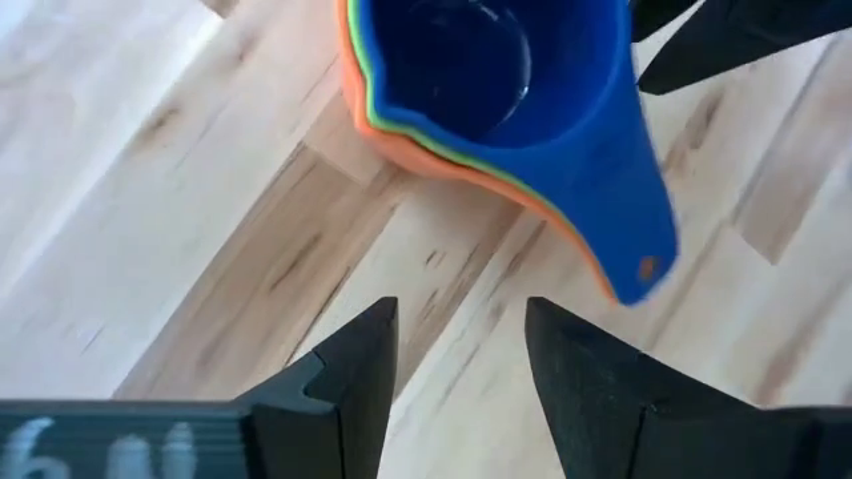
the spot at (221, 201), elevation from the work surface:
0.0 centimetres
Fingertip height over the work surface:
6.7 centimetres
